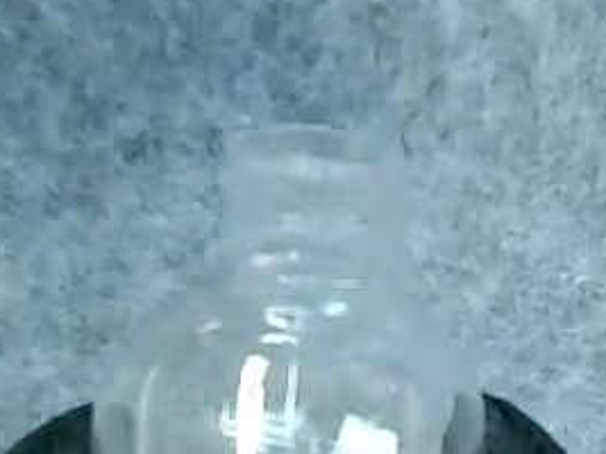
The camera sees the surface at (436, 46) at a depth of 14.6 centimeters.
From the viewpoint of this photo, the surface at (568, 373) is 16.5 centimeters away.
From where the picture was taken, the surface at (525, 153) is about 15.2 centimeters away.
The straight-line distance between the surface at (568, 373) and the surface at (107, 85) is 8.5 centimeters.
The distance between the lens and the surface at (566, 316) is 16.1 centimeters.
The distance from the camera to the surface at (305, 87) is 14.8 centimeters.
